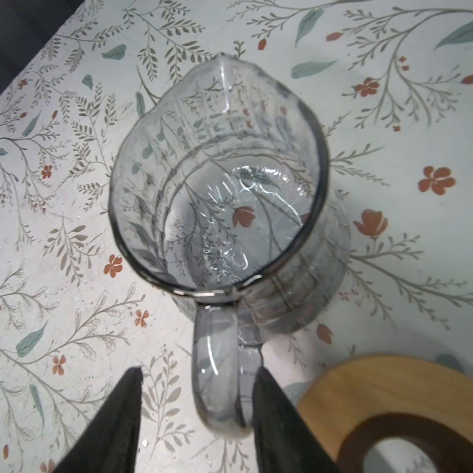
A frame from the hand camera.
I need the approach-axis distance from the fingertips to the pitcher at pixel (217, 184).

12.6 cm.

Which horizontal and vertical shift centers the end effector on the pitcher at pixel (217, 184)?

Right: 1.7 cm / up: 2.8 cm.

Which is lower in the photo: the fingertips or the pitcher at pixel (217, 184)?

The fingertips.

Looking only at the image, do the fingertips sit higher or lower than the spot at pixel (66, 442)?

Higher.

